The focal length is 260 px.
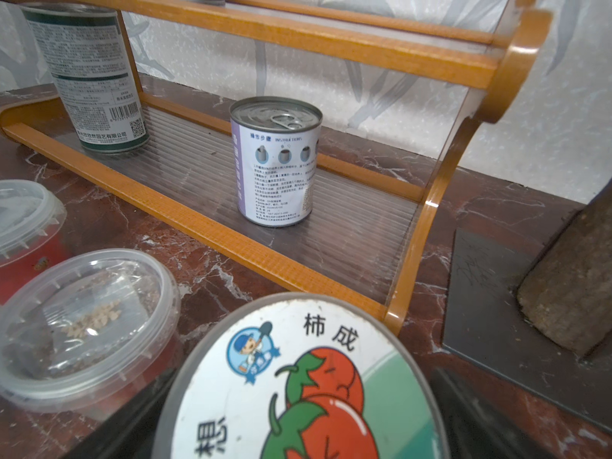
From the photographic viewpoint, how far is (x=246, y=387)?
0.262 ft

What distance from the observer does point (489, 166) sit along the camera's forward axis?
422 mm

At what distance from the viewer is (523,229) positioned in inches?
11.83

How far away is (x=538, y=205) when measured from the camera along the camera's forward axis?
34.0 centimetres

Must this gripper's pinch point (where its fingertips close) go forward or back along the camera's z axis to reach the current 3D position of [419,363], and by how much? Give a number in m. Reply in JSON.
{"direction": "forward", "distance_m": 0.084}

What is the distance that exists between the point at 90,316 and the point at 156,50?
2.236 feet

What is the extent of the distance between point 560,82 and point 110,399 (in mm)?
539

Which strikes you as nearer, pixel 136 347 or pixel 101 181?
pixel 136 347

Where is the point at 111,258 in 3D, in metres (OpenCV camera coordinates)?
(-0.104, 0.015, 0.138)

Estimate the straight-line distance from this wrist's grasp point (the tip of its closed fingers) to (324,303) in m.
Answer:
0.03

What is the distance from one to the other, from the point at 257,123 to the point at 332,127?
342mm

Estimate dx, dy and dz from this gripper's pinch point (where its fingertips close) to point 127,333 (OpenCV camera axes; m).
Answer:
(-0.080, -0.008, 0.019)

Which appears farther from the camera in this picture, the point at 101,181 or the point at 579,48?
the point at 579,48

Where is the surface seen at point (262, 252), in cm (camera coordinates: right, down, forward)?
(-3.5, 1.7, 20.6)

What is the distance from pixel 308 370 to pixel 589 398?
0.697 feet

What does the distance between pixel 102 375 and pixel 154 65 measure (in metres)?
0.73

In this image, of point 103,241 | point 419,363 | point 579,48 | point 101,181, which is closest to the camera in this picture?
point 419,363

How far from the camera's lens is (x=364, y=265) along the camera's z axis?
0.772ft

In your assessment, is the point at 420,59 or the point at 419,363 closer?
the point at 420,59

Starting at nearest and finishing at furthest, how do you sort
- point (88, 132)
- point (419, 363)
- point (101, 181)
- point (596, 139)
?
point (419, 363)
point (101, 181)
point (88, 132)
point (596, 139)

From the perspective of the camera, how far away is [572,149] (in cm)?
36.7

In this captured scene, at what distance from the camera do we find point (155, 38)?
57.7cm

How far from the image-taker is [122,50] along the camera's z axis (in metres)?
0.27

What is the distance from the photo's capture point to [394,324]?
0.16m

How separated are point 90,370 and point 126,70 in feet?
0.98

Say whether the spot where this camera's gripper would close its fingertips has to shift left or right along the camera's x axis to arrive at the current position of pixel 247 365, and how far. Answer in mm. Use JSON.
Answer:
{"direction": "left", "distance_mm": 20}

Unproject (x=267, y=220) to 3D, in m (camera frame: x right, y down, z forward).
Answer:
(-0.035, -0.008, 0.233)
